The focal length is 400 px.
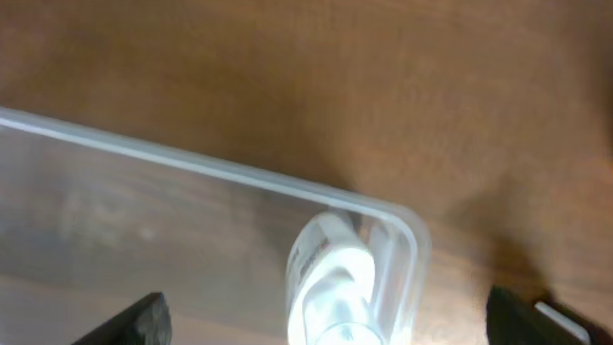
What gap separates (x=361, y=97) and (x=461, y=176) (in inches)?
3.68

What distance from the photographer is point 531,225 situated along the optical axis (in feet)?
0.950

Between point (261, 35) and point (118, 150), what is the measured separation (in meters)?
0.129

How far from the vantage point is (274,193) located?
0.927ft

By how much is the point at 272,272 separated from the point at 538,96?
0.233m

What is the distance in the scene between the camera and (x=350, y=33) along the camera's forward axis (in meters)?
0.278

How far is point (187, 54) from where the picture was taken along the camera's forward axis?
27.5cm

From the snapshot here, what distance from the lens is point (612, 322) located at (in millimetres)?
297

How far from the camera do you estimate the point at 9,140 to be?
275 millimetres

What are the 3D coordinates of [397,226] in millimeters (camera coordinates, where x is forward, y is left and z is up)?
(287, -67, -39)

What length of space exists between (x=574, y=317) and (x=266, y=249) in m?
0.213

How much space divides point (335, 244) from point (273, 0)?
0.179 meters

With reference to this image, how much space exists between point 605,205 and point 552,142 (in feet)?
0.209

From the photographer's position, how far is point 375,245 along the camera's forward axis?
287 mm

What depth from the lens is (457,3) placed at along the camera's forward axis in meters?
0.279

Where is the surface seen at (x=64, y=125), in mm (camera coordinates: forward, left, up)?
(276, 169, 33)

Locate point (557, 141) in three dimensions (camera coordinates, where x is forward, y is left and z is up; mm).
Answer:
(286, -186, 23)

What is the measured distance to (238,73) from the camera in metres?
0.277
